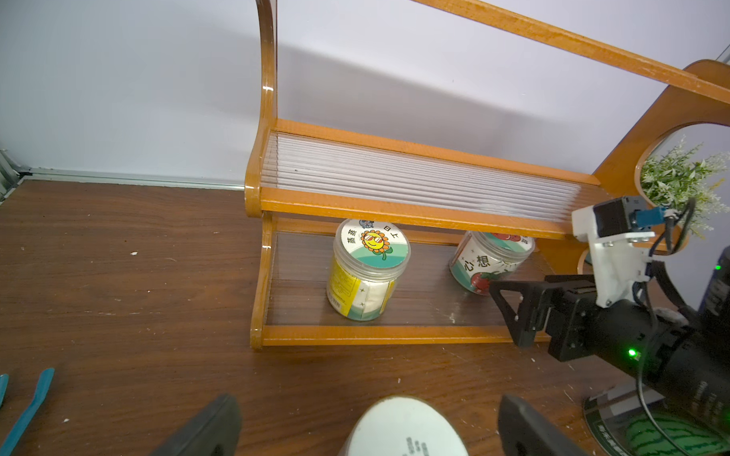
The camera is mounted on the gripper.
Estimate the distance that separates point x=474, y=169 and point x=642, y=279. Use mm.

194 mm

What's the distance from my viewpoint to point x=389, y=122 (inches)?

19.1 in

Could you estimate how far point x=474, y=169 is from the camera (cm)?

34.9 cm

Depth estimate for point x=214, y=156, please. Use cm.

46.3 cm

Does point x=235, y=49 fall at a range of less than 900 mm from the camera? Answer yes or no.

yes

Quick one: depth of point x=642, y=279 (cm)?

25.0 cm

